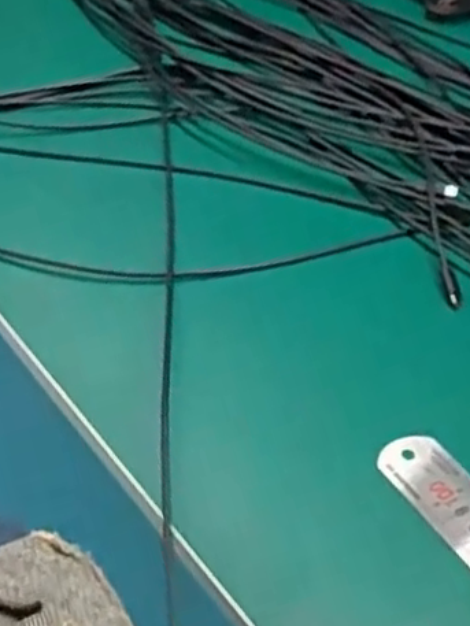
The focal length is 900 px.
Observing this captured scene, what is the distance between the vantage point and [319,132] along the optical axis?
27.86 inches

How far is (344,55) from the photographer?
2.642ft

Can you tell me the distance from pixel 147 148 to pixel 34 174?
9.2cm

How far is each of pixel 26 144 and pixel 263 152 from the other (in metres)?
0.196

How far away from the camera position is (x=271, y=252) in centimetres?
61.5

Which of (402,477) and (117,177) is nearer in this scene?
(402,477)

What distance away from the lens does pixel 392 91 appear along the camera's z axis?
75.4 cm

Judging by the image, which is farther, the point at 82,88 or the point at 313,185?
the point at 82,88

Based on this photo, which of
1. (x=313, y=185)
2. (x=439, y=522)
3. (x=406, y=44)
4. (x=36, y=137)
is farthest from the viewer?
(x=406, y=44)

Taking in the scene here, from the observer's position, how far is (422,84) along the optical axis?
2.550ft

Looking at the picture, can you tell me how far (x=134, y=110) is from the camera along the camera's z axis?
754 millimetres

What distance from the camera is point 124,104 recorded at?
2.500 ft

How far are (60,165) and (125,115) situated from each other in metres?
0.079

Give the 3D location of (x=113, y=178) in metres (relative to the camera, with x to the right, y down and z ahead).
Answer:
(-0.095, -0.104, 0.694)

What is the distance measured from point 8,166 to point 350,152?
270 mm

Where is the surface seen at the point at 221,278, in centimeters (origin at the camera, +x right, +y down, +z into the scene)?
(-0.9, -2.2, 59.2)

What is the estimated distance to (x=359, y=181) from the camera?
660mm

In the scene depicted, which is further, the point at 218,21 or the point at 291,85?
the point at 218,21

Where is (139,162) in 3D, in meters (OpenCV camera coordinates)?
(-0.076, -0.118, 0.703)

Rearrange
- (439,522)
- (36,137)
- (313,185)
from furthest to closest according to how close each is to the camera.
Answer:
(36,137) > (313,185) > (439,522)

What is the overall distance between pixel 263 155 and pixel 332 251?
122 millimetres

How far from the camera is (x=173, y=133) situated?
0.729m

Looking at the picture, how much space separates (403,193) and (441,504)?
0.259 m
